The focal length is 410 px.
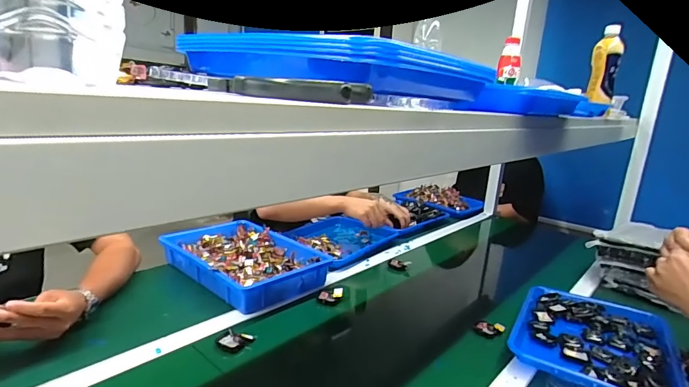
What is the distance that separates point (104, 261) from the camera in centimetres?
80.7

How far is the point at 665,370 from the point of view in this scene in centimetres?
67.5

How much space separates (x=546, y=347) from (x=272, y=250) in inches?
24.37

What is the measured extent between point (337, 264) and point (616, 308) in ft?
1.984

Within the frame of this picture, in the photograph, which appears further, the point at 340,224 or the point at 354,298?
the point at 340,224

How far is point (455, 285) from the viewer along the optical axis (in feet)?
5.867

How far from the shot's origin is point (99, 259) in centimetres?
81.4

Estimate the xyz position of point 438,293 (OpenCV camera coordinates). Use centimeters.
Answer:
(42.9, 45.9, 186.4)

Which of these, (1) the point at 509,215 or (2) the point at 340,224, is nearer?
(2) the point at 340,224

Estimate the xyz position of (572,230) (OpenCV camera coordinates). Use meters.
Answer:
(1.057, 0.171, 1.891)

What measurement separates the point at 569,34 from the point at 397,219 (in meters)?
1.015

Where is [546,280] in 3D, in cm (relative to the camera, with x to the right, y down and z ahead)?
(52.0, 22.3, 104.8)

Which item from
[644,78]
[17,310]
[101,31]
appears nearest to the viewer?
[101,31]

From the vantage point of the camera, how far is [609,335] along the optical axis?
2.548 feet

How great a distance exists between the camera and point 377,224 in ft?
3.759

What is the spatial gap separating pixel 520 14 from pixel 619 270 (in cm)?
90.1

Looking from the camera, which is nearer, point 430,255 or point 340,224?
point 340,224

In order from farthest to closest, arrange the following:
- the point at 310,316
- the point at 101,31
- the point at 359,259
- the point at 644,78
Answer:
the point at 644,78
the point at 359,259
the point at 310,316
the point at 101,31

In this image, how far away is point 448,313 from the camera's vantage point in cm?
181.2

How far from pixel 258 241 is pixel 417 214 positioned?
594 mm

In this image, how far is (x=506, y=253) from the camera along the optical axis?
2005mm

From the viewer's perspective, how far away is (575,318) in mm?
815

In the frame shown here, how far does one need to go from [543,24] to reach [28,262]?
194.2cm
